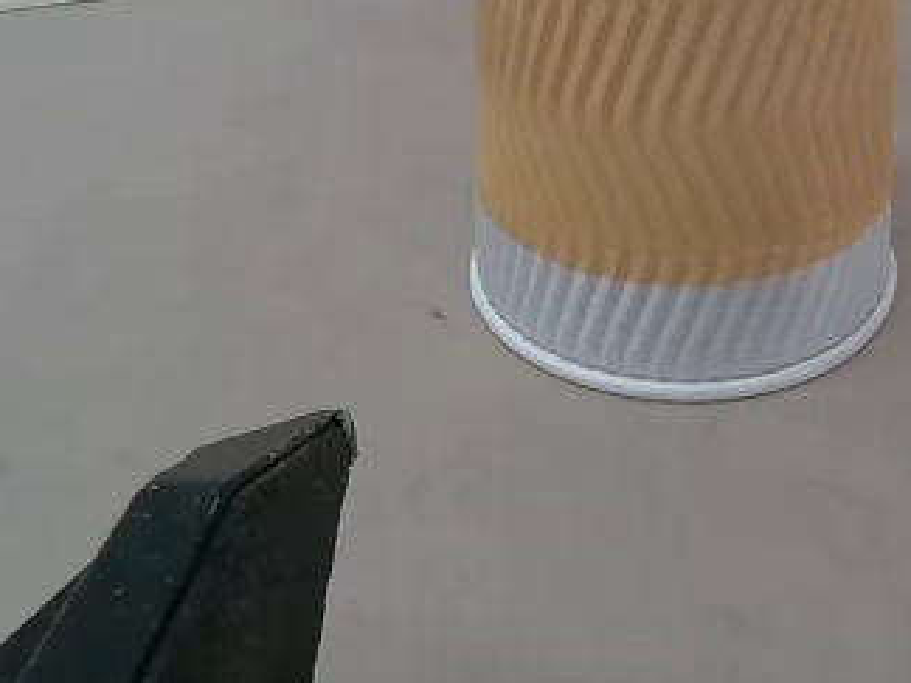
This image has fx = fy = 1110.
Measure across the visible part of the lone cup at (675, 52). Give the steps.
Actual size ≈ 6.2 cm
Edges: (476, 50), (898, 56)
Size in pixels = √((898 - 476)² + (56 - 50)²) = 422 px
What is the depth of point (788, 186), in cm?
15.6
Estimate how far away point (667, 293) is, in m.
0.164
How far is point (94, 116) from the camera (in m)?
0.245
